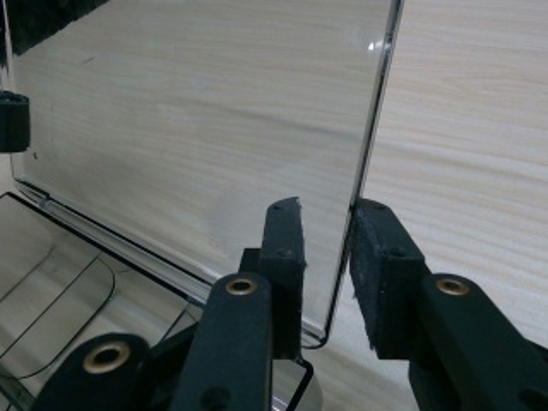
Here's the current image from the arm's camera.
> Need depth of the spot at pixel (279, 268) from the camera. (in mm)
76mm.
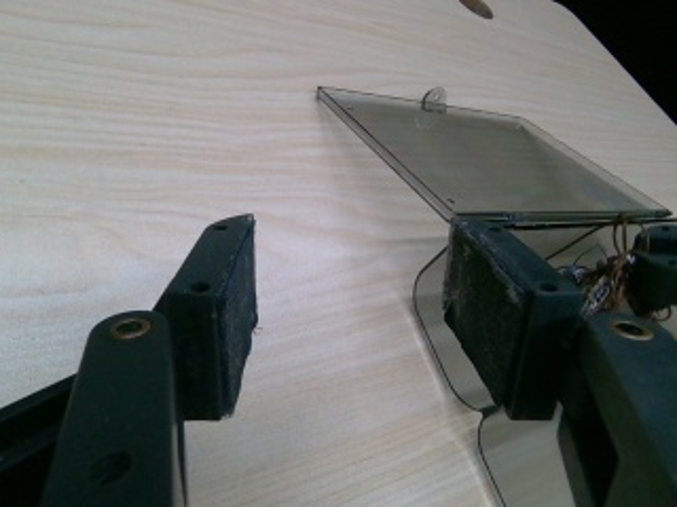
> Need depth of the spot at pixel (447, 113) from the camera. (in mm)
308mm.
